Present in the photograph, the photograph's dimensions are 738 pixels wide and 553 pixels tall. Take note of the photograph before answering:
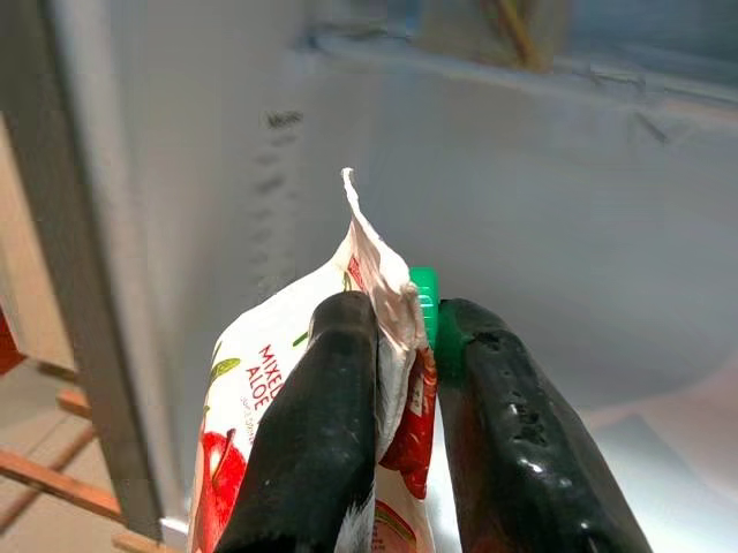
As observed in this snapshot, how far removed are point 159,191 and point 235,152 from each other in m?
0.056

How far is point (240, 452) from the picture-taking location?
0.119m

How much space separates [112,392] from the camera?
19.1 cm

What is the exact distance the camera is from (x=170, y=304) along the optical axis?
190 mm

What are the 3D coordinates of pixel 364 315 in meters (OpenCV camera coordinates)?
(-0.001, 0.008, 0.082)

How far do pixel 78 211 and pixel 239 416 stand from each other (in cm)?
8.4

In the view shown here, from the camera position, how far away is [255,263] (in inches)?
10.38

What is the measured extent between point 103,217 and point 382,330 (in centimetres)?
11.3

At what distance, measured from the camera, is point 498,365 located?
71 millimetres

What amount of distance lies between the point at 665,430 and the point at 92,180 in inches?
13.86

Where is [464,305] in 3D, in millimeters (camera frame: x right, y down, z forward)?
(17, 7, 87)

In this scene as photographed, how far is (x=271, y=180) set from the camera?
254 mm

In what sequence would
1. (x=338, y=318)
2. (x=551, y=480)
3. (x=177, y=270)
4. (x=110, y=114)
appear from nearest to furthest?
1. (x=551, y=480)
2. (x=338, y=318)
3. (x=110, y=114)
4. (x=177, y=270)

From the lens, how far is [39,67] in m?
0.126

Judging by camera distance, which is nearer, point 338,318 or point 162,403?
point 338,318

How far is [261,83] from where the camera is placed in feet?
0.714

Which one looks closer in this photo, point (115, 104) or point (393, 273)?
point (393, 273)

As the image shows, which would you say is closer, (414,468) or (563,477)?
(563,477)

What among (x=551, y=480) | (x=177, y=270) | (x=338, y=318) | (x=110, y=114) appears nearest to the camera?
(x=551, y=480)

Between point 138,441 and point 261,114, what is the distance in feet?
0.528

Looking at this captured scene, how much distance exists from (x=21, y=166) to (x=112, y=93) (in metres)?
0.039

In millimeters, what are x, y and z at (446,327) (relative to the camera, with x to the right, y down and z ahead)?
(13, 10, 83)

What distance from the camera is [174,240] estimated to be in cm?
18.0
